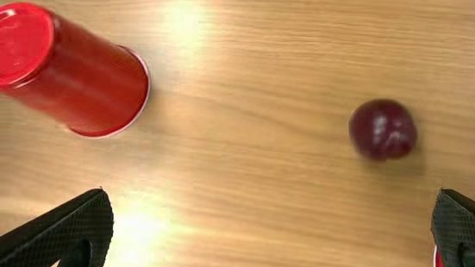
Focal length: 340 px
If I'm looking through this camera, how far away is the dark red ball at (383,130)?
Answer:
10 in
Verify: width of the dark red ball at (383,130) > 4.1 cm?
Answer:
yes
